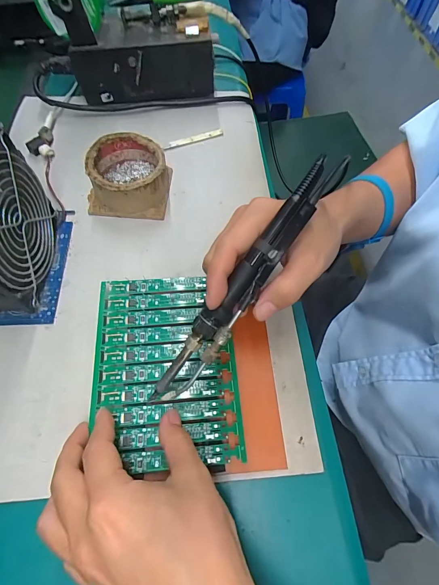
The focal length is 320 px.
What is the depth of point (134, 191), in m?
0.333
